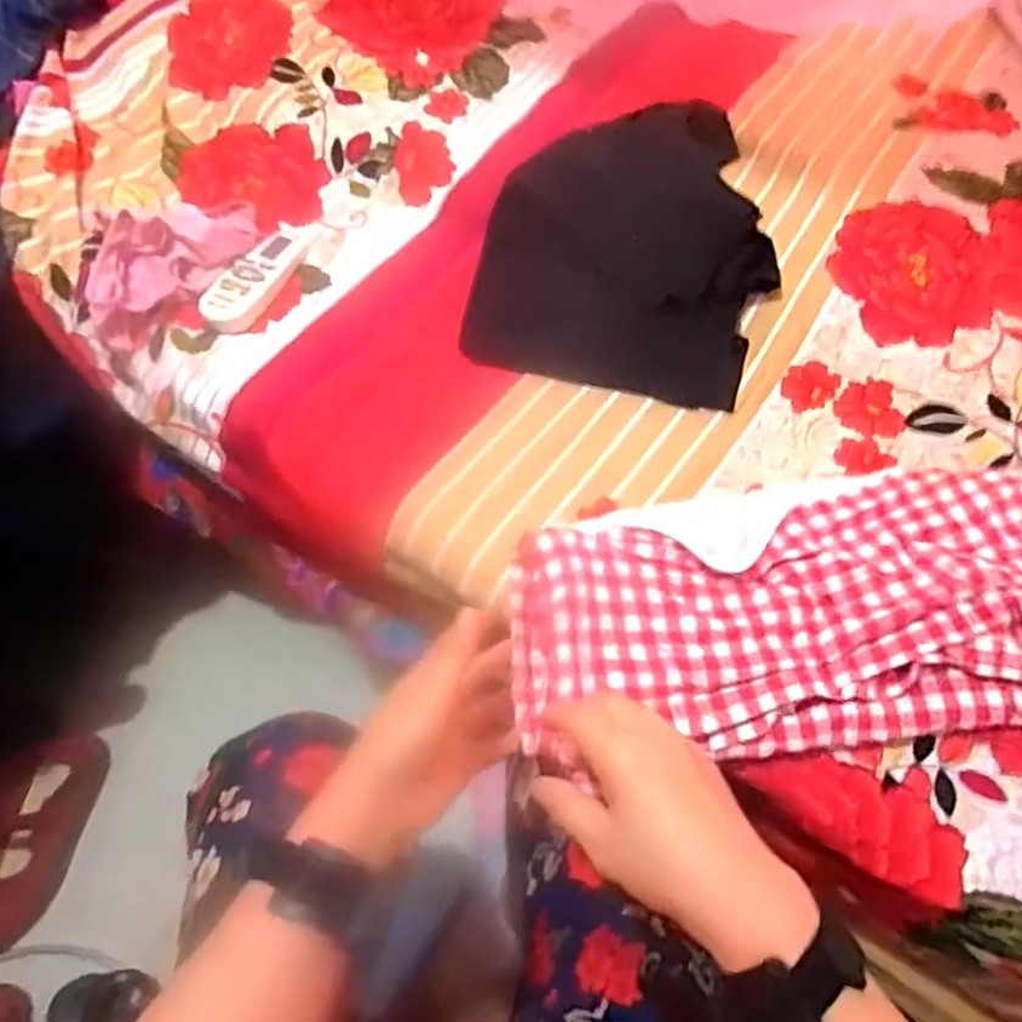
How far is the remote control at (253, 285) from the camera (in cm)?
64.3
